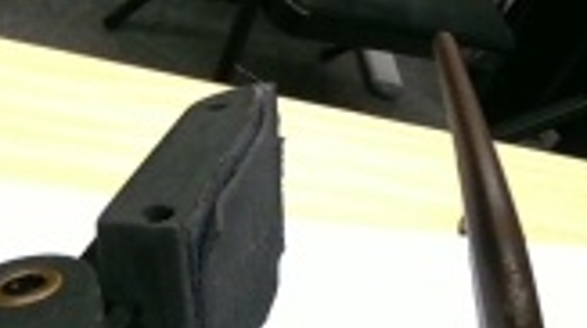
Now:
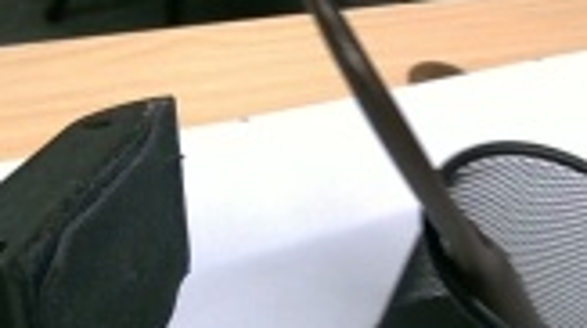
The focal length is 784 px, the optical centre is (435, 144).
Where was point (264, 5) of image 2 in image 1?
[317, 82]
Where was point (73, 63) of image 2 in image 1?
[97, 88]
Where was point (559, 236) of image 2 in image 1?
out of view
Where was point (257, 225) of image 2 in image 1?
out of view
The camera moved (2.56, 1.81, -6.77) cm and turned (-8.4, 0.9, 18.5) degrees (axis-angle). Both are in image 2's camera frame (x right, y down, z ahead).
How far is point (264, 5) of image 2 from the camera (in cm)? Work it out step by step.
In image 1: (317, 82)
Lens distortion: small
With the camera's turn undone = (317, 82) rotated by (8.4, -0.9, -18.5) degrees = (270, 10)
Parallax in x = 270 - 264 = 6 px, too small to triangulate
Estimated depth ≈ 152.9 cm
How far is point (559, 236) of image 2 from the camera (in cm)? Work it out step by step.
In image 1: out of view, so can't triangulate
Estimated depth ≈ 29.7 cm
